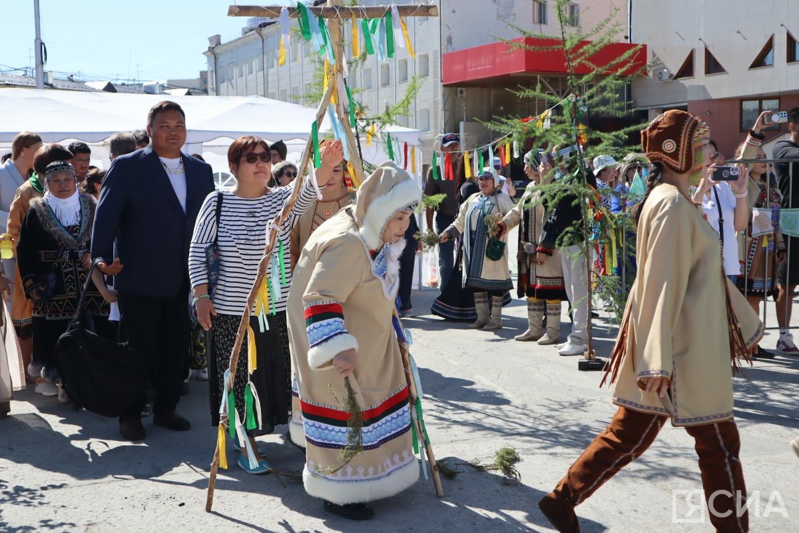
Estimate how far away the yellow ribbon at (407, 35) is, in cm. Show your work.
Opposite edges: (401, 16), (413, 58)
Actual size ~ 23.7 cm
Apparent size = sqrt((413 - 401)**2 + (58 - 16)**2) = 44 px
Focal length ~ 810 px
Depth = focal length * actual size / apparent size = 810 * 23.7 / 44 = 436.3 cm
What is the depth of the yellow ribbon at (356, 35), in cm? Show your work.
Opposite edges: (355, 17), (356, 58)
Actual size ~ 22.3 cm
Apparent size = sqrt((356 - 355)**2 + (58 - 17)**2) = 41 px
Depth = focal length * actual size / apparent size = 810 * 22.3 / 41 = 440.6 cm
